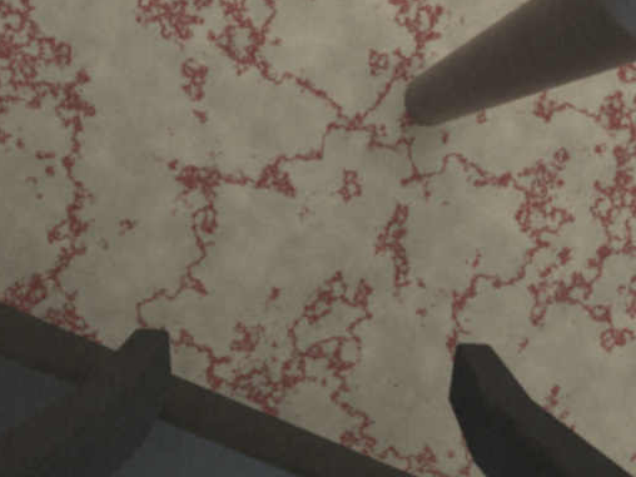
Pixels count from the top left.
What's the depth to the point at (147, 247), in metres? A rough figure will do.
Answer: Somewhere near 0.83 metres.
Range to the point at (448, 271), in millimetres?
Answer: I'd say 894 millimetres.
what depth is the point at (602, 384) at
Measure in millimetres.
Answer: Close to 950 millimetres.
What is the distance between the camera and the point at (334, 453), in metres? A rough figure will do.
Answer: Roughly 0.17 metres from the viewpoint.
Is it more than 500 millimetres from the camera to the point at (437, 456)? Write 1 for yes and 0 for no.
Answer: 1
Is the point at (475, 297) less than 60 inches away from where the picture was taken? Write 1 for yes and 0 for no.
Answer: 1
